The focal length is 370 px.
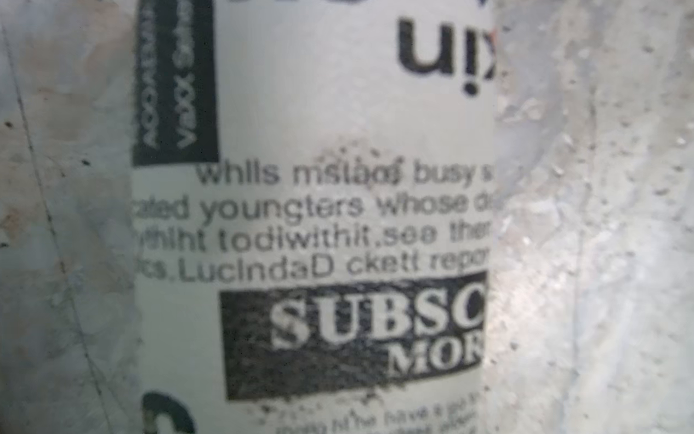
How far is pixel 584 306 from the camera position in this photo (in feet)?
0.314

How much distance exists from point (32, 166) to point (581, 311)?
0.498 ft

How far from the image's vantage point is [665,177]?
0.095 meters

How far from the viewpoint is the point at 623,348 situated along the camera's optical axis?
0.096 meters

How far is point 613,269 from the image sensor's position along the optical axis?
0.096 metres

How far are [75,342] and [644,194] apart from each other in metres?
0.154

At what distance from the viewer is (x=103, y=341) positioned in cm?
9.9

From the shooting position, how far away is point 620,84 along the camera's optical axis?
0.094m

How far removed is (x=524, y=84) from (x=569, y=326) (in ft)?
0.185

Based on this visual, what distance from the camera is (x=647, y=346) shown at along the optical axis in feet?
0.315

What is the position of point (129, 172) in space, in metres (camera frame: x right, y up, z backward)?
(-0.061, 0.012, -0.098)

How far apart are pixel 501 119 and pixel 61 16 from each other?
0.119 metres

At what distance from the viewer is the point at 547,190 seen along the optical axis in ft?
0.311

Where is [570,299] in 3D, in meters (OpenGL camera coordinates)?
(0.054, -0.019, -0.096)

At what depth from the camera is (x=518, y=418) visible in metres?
0.096

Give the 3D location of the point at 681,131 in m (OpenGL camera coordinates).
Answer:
(0.076, 0.018, -0.095)

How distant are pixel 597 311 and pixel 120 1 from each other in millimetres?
143

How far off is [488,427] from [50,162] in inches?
5.43
